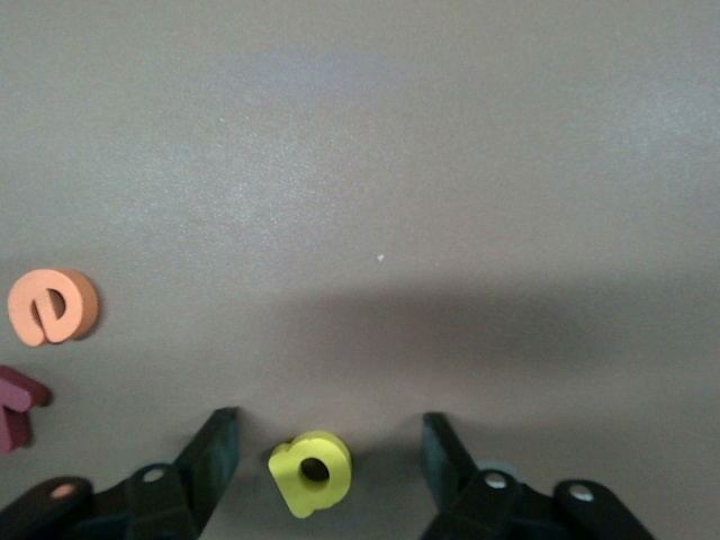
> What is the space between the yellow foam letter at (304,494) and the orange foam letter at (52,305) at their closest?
7cm.
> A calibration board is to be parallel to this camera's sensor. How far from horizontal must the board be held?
3 degrees.
